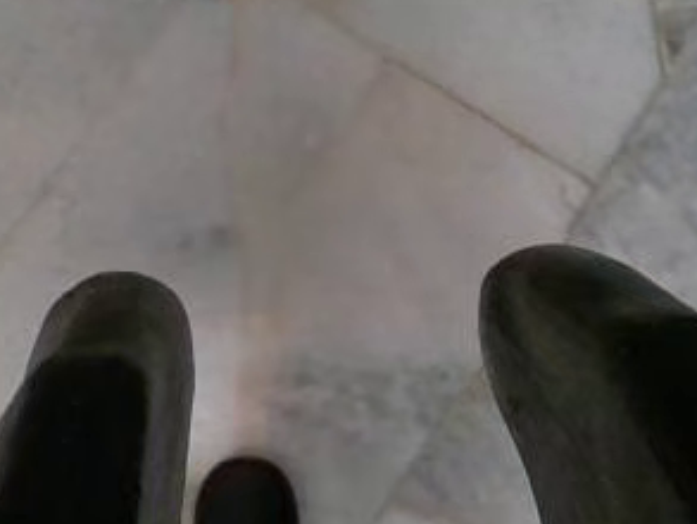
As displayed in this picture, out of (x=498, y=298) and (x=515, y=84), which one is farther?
(x=515, y=84)

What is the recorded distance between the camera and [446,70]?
0.688m

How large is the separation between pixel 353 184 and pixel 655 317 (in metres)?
0.592

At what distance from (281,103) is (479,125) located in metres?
0.138

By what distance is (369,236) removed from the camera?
670mm

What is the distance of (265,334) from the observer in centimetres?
65.8

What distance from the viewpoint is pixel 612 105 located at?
27.44 inches

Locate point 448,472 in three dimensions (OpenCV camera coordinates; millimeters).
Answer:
(65, 141, 656)

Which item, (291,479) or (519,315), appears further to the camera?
(291,479)

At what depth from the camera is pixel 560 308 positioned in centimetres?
9.1

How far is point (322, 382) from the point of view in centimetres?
65.7

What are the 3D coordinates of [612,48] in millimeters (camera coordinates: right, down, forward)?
(183, -149, 701)

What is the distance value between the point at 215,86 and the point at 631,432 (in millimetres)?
623

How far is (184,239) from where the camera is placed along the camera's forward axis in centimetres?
66.0

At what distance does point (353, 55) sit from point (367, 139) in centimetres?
6.1

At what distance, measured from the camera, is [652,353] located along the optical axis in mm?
79

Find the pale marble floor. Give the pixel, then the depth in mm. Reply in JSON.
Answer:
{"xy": [67, 105], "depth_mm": 662}

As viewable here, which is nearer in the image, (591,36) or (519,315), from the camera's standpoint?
(519,315)
